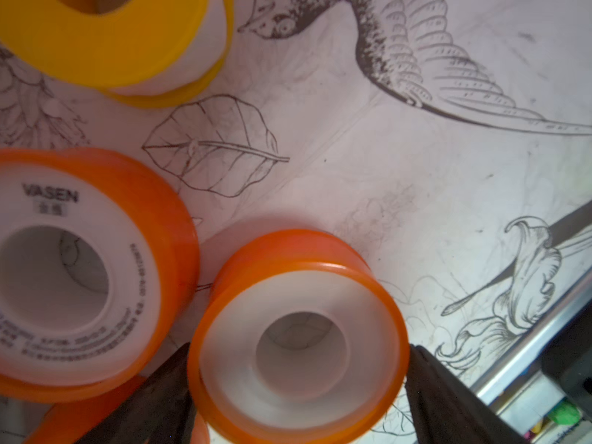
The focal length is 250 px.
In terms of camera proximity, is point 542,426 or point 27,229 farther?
point 542,426

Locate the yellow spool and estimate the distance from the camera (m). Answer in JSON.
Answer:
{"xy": [96, 46], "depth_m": 0.061}

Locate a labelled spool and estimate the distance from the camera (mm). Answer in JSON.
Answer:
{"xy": [53, 269], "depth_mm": 92}

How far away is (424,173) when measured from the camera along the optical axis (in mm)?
95

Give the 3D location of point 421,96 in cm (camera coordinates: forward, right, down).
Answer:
(8.9, 4.6, -4.3)

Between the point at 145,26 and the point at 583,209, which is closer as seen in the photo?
the point at 145,26

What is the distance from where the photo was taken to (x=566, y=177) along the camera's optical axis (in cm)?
9.9

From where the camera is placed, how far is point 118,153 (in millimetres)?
87

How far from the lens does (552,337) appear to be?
113 mm

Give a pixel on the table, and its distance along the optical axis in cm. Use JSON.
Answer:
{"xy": [422, 192], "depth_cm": 9.7}

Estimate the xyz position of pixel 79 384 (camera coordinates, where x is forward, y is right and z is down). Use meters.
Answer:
(0.081, -0.067, 0.047)

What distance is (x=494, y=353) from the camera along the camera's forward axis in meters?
0.115

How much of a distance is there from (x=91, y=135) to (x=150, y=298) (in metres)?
0.056

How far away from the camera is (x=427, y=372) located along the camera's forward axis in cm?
7.9

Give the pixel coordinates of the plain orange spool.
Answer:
(299,292)

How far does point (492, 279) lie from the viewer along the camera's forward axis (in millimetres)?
107

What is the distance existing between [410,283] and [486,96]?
2.92 inches

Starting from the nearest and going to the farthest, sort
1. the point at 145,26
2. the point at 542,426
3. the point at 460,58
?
the point at 145,26
the point at 460,58
the point at 542,426

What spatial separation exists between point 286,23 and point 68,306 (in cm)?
11.4

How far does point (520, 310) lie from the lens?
111mm

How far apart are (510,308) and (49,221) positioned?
17.5 centimetres
